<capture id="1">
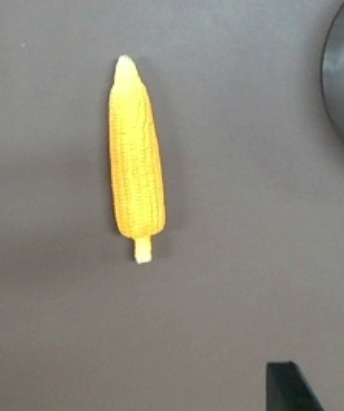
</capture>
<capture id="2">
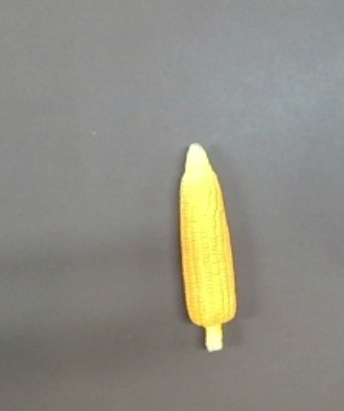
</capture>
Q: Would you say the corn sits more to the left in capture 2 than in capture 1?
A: no
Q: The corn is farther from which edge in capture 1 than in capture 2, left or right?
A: right
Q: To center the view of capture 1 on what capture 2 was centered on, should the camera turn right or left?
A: left
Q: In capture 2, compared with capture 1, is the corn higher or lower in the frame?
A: lower
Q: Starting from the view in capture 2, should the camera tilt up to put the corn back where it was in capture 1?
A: no
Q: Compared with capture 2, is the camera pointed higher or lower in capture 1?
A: lower
